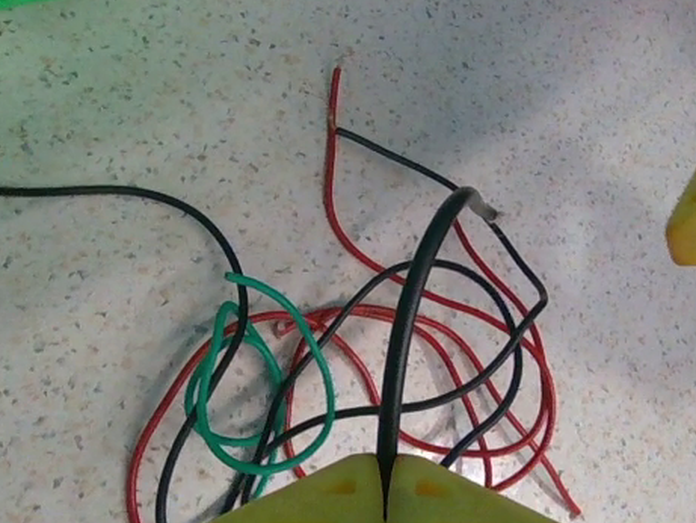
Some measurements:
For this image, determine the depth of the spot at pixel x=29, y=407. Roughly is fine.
~19 cm.

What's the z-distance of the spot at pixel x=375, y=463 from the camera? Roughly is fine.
~9 cm.

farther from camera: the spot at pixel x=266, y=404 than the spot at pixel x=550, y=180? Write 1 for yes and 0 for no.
0

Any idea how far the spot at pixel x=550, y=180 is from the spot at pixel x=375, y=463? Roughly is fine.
~26 cm.

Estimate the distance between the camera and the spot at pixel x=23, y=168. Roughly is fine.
~21 cm.

